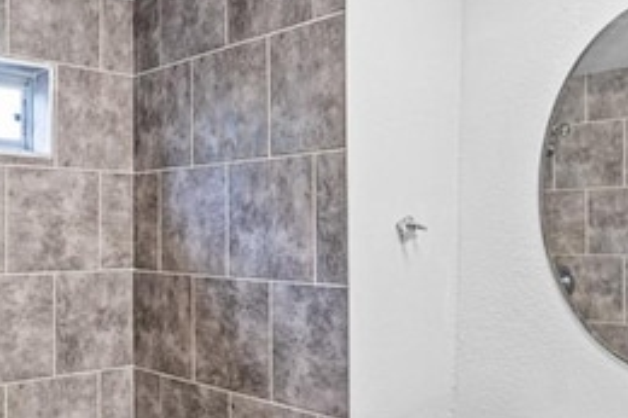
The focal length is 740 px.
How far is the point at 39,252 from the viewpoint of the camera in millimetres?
2225

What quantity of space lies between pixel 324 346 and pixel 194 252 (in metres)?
0.57

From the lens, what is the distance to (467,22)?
2242 millimetres

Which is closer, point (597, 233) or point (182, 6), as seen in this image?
point (597, 233)

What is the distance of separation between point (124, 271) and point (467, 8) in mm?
1330

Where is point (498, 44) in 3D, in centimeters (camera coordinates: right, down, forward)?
(48, -44, 218)

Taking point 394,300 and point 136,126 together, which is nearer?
point 394,300

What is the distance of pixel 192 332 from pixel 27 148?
0.79m

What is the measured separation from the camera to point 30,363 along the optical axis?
85.7 inches

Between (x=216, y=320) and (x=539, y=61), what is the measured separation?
3.66 feet

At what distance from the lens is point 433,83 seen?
2.16 metres

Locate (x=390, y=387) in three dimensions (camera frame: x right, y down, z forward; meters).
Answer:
(0.19, 0.47, 1.98)

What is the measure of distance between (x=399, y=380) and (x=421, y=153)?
611 millimetres

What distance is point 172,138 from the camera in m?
2.36

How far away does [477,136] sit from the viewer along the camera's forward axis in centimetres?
220

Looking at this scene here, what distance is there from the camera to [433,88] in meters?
2.16

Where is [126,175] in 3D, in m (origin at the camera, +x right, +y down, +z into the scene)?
(-0.65, -0.12, 2.50)

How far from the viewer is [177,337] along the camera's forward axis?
7.59 feet

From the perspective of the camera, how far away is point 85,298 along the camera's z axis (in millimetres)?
2349

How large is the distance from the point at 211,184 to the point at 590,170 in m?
1.00
